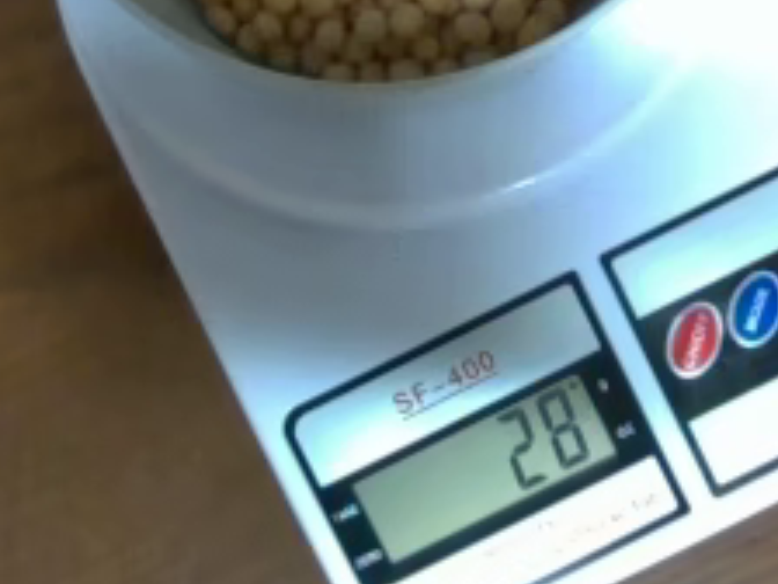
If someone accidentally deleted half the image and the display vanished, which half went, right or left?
Right

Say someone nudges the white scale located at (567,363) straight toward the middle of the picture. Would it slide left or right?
Left

